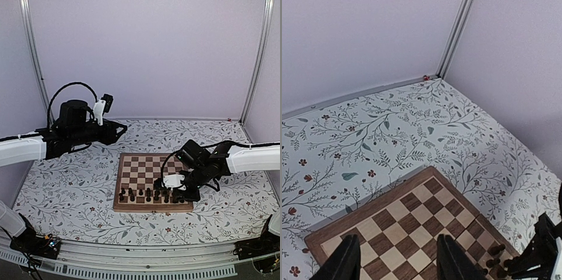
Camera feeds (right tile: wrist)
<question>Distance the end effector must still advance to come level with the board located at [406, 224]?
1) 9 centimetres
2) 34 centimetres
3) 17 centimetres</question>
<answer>3</answer>
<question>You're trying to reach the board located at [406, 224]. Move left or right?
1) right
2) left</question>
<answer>1</answer>
